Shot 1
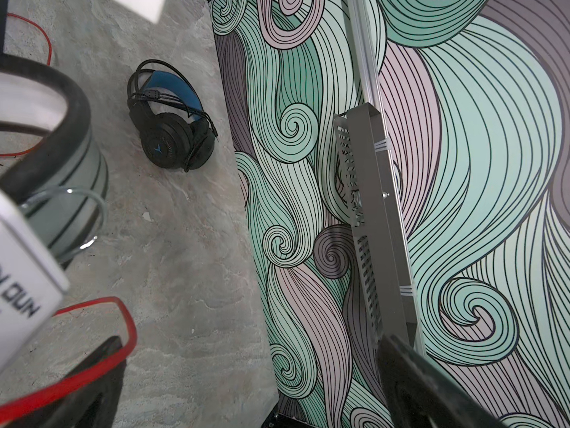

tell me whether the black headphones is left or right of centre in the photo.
left
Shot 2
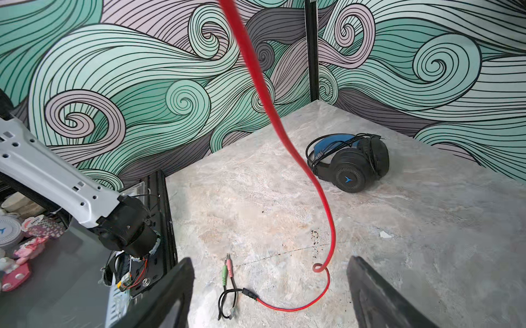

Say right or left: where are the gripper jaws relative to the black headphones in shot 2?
left
